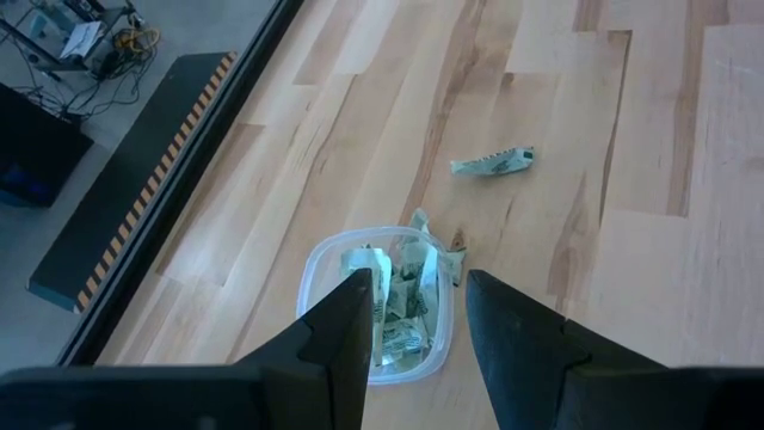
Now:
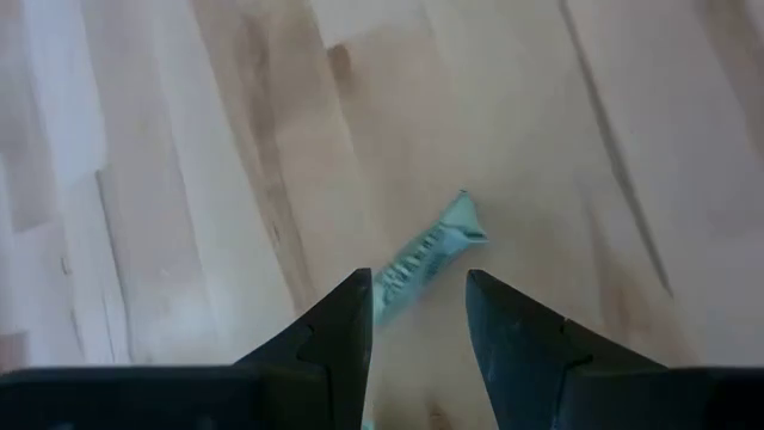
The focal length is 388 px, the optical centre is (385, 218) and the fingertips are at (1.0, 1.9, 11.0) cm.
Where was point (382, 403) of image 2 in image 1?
[438, 218]
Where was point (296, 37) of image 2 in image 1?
[493, 62]
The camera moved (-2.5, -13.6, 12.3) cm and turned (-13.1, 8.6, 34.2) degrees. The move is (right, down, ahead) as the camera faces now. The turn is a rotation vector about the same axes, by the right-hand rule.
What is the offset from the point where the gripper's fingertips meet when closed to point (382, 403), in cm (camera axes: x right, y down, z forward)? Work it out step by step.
In image 1: (438, 218)
Lens distortion: small
With the camera's turn undone = (438, 218) rotated by (13.1, -8.6, -34.2) degrees = (348, 119)
Disparity in y = 119 - 403 = -284 px
Pixels from centre = 119 - 218 = -99 px
Depth = (focal length * move down - pixels from centre * move ahead) / disparity = (388 * (-13.6) - (-99) * 12.3) / (-284) = (-5276.8 - (-1217.7)) / (-284) = -4059.1 / (-284) = 14.3 cm
Right of the camera = (x - centre x) * depth / focal length = (382 - 385) * 14.3 / 388 = -0.1 cm
Down from the camera = (y - centre y) * depth / focal length = (403 - 218) * 14.3 / 388 = 6.8 cm
Offset = (right, down, depth) - fingertips = (-0.1, 6.8, 14.3) - (1.0, 1.9, 11.0) = (-1.1, 4.9, 3.3) cm
If I closed now, would that point be between the fingertips? no
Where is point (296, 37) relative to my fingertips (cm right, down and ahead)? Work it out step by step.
In image 1: (493, 62)
Lens distortion: small
With the camera's turn undone = (493, 62) rotated by (13.1, -8.6, -34.2) degrees = (299, -69)
Disparity in y = -69 - 37 = -106 px
Pixels from centre = -69 - 218 = -287 px
Depth = (focal length * move down - pixels from centre * move ahead) / disparity = (388 * (-13.6) - (-287) * 12.3) / (-106) = (-5276.8 - (-3530.1)) / (-106) = -1746.7 / (-106) = 16.5 cm
Right of the camera = (x - centre x) * depth / focal length = (296 - 385) * 16.5 / 388 = -3.8 cm
Down from the camera = (y - centre y) * depth / focal length = (37 - 218) * 16.5 / 388 = -7.7 cm
Offset = (right, down, depth) - fingertips = (-3.8, -7.7, 16.5) - (1.0, 1.9, 11.0) = (-4.8, -9.6, 5.5) cm
If I closed now, would that point be between the fingertips? no
